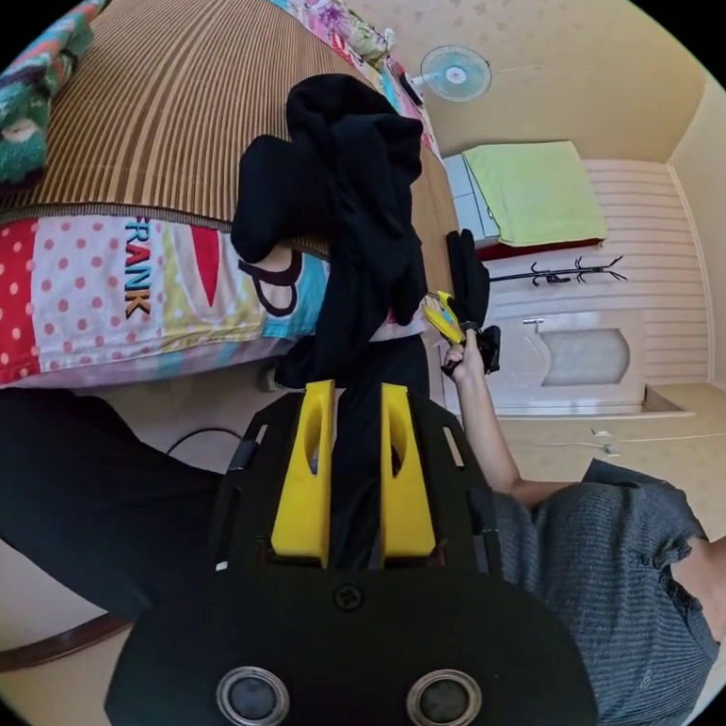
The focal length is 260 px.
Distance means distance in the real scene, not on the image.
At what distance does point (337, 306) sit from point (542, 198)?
2.516 m

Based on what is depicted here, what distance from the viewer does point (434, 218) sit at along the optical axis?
984 millimetres

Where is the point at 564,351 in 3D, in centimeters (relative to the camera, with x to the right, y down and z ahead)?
(197.8, -15.8, 218.7)

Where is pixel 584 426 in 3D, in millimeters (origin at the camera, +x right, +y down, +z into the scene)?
(1447, 370, 1346)

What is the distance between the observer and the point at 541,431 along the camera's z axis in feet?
4.691

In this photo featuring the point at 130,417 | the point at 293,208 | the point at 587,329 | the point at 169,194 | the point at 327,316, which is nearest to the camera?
the point at 169,194

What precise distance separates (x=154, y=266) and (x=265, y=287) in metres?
0.131

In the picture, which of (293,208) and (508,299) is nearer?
(293,208)

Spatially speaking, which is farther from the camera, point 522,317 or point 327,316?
point 522,317

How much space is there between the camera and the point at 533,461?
1.126 m

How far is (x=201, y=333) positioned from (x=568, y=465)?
1479 mm

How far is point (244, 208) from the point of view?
0.829 ft

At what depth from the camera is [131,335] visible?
0.188 metres

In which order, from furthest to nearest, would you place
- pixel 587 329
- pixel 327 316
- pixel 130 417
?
pixel 587 329 > pixel 130 417 > pixel 327 316

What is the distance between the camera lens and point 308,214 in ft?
1.007

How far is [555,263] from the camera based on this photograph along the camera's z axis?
6.652 feet

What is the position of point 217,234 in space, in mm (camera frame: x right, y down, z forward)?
(-154, -140, 243)

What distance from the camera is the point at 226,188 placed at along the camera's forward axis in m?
0.251

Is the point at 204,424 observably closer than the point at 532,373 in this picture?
Yes

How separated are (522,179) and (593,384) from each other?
2.032 metres

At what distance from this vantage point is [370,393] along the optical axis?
62.8 centimetres

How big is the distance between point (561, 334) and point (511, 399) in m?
0.849

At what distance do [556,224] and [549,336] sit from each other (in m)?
1.063
